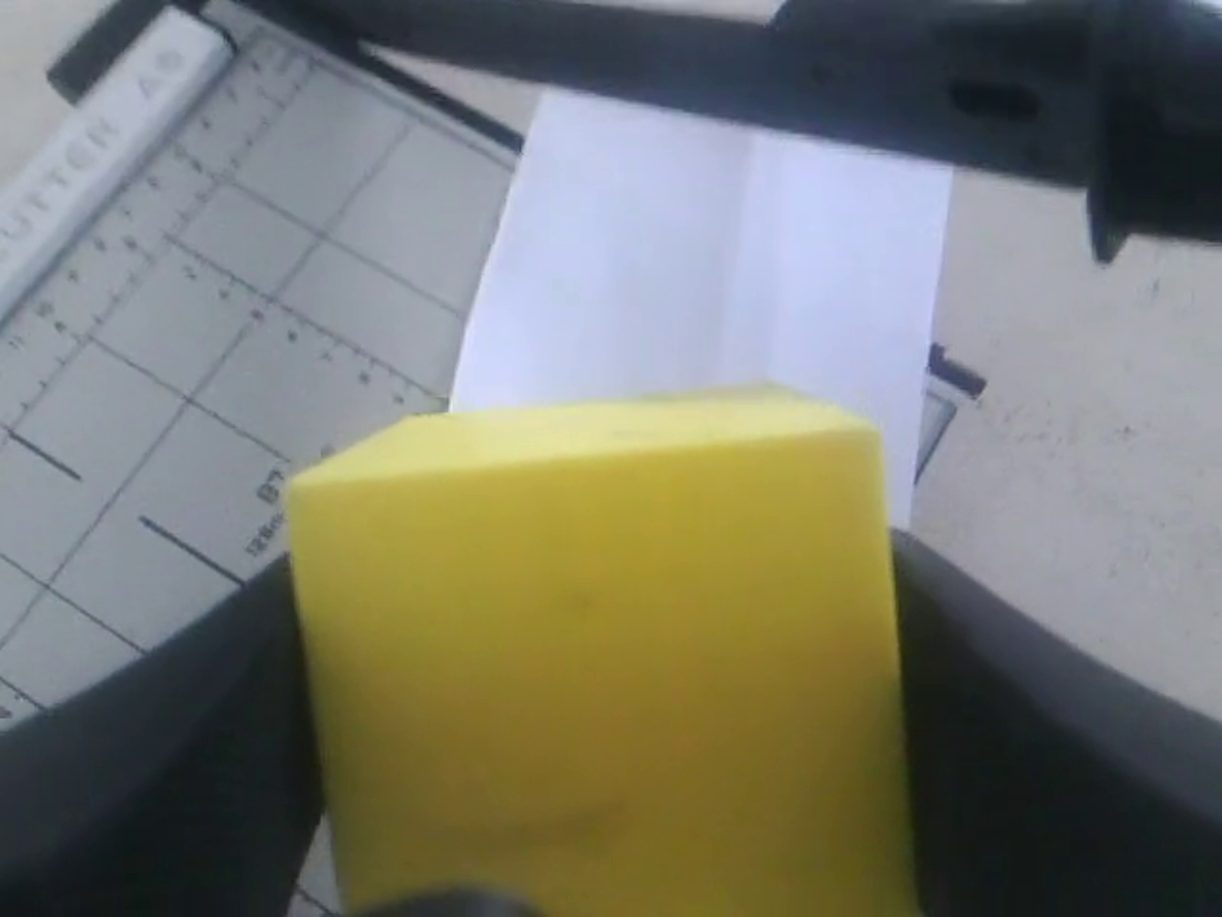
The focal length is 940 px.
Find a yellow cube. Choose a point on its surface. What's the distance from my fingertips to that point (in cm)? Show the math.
Where the fingertips would meet: pixel (620, 668), depth ≈ 12.0 cm
Yellow cube: pixel (594, 633), depth ≈ 9.7 cm
Ahead = object depth - fingertip depth = 9.7 - 12.0 = -2.3 cm
Right of the fingertips ≈ -0.3 cm
Down from the fingertips ≈ -1.0 cm
Distance = √(ahead² + right² + down²) = √((-2.3)² + (-0.3)² + (-1.0)²) = 2.5 cm
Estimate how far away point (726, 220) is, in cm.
22.3
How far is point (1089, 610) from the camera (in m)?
0.235
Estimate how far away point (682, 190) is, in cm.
22.7
